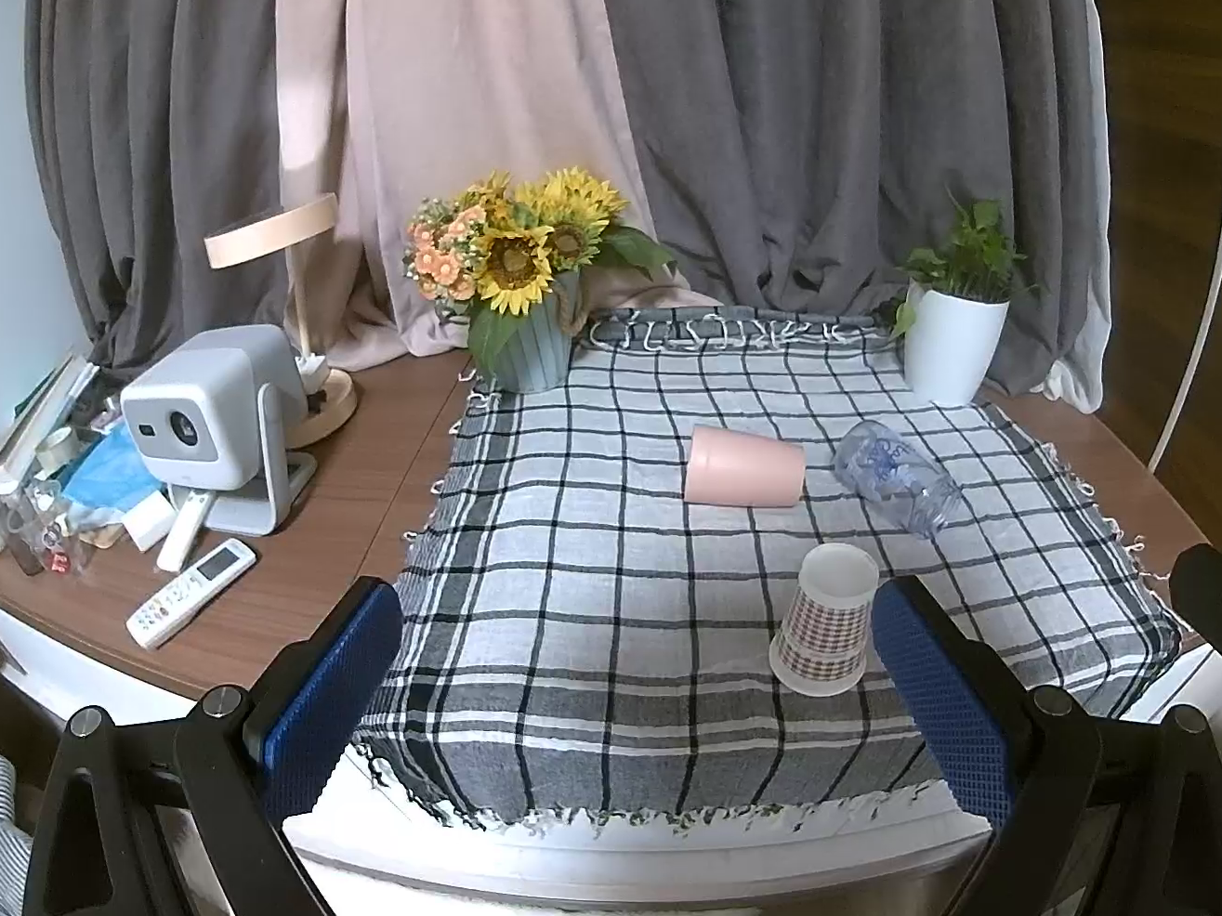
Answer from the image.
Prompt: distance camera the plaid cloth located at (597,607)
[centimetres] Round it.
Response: 43 centimetres

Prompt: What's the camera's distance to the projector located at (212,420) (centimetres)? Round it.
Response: 40 centimetres

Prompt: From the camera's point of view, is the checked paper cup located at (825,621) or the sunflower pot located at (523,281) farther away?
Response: The sunflower pot

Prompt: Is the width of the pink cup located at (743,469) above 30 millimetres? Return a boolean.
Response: True

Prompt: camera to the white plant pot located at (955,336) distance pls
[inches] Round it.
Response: 25 inches

